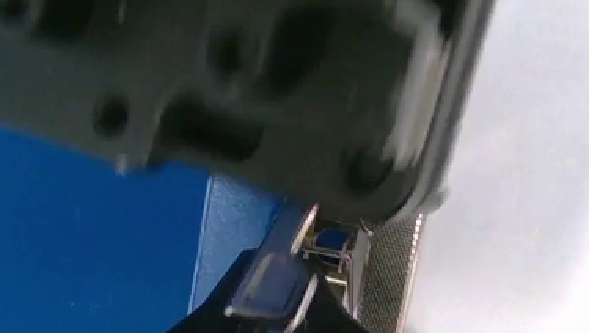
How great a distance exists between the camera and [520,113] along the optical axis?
0.153 m

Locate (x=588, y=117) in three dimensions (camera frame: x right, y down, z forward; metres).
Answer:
(0.065, -0.011, 0.151)

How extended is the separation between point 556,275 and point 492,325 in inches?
0.74

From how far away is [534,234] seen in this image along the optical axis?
0.156 m

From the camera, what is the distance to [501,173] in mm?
155

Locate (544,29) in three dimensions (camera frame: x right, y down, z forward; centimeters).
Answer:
(5.4, -3.0, 15.1)

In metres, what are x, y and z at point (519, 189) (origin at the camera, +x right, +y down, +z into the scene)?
(0.051, 0.005, 0.155)

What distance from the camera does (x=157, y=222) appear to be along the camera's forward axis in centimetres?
15.3

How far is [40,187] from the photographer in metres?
0.157

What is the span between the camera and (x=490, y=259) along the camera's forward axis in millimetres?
158

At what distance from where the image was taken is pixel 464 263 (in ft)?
0.522

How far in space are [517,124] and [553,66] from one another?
0.015 meters

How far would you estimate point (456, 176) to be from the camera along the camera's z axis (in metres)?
0.157

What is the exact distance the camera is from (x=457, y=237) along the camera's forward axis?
0.521ft
